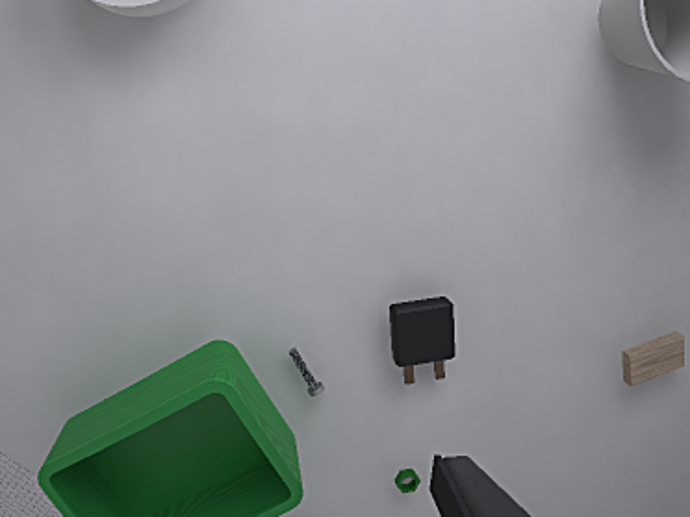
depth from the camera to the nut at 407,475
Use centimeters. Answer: 48.7
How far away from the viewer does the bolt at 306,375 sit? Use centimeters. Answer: 45.7
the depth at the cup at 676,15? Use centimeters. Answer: 43.4
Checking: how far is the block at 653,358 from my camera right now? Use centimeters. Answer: 49.2
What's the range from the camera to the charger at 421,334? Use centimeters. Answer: 45.1
